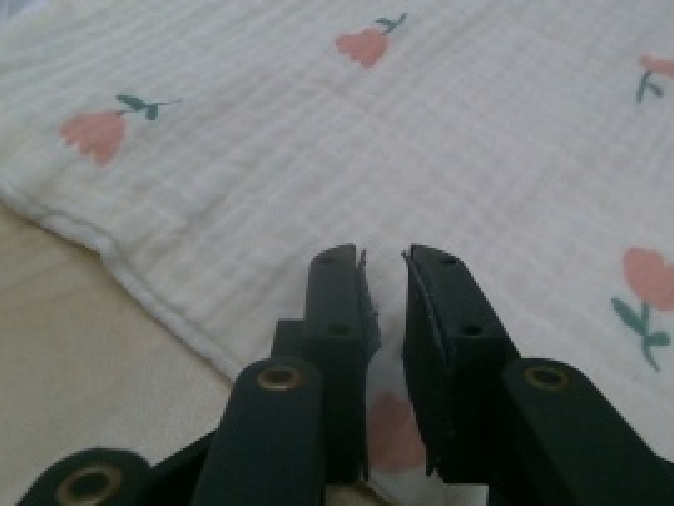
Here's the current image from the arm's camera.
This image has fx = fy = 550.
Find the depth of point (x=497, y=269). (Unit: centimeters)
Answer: 12.3
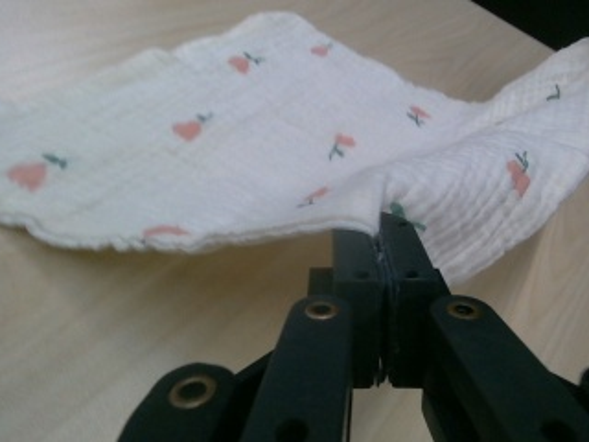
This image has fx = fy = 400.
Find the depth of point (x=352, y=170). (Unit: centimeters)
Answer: 24.1
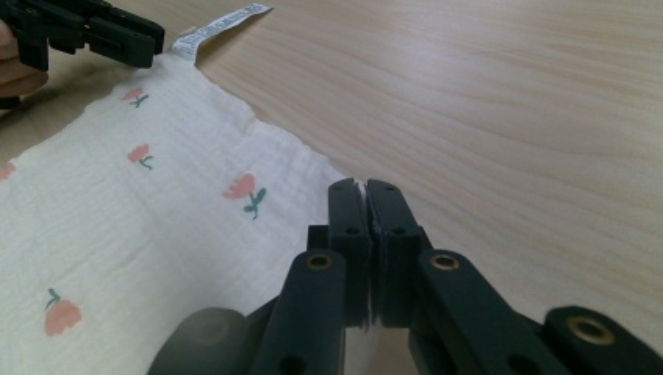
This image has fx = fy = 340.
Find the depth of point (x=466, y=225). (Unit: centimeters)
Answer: 13.4
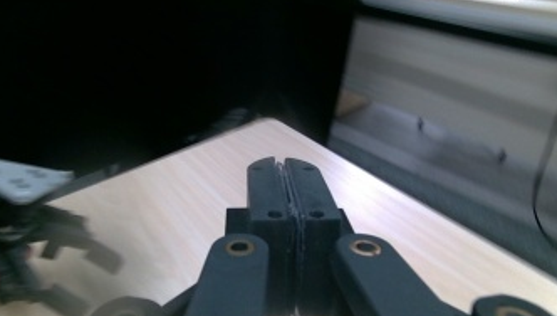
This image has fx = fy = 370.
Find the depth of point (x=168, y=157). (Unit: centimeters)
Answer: 62.6
